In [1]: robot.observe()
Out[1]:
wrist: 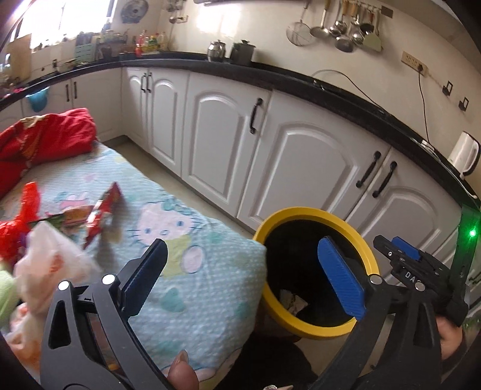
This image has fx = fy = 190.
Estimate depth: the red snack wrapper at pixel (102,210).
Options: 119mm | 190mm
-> 190mm
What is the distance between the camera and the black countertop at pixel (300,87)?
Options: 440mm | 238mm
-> 440mm
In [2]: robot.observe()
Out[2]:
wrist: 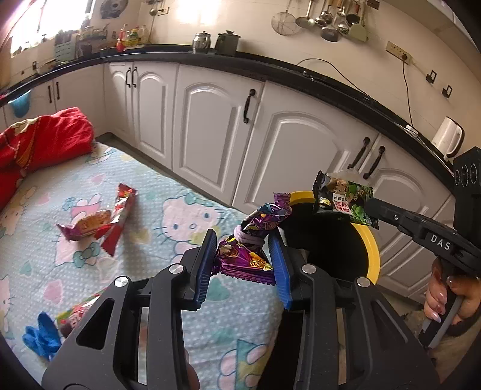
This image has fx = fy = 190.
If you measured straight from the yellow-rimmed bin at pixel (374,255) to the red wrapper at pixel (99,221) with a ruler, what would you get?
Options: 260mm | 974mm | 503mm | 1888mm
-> 503mm
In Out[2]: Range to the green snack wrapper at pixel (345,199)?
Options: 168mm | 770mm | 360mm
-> 168mm
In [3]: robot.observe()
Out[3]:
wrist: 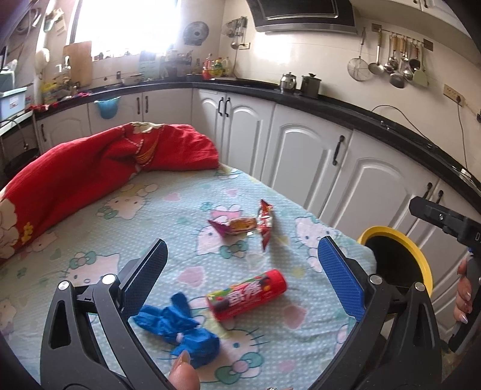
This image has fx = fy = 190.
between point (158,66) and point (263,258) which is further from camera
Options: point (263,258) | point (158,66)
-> point (158,66)
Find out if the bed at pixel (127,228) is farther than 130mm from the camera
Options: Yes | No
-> Yes
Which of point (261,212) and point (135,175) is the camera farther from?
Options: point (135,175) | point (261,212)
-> point (135,175)
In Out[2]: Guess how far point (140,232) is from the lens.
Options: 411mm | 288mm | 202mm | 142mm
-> 202mm
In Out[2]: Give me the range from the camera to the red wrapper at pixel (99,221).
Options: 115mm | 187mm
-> 187mm
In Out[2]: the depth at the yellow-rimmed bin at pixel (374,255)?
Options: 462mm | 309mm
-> 309mm
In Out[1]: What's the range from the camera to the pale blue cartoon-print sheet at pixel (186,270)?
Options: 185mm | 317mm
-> 185mm
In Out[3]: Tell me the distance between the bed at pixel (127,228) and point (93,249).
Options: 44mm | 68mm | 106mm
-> 68mm
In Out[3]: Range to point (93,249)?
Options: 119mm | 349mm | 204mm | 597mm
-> 204mm
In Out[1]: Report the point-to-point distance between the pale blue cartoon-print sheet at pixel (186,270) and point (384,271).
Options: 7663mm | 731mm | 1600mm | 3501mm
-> 731mm
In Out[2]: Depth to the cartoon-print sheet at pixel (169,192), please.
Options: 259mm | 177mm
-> 259mm
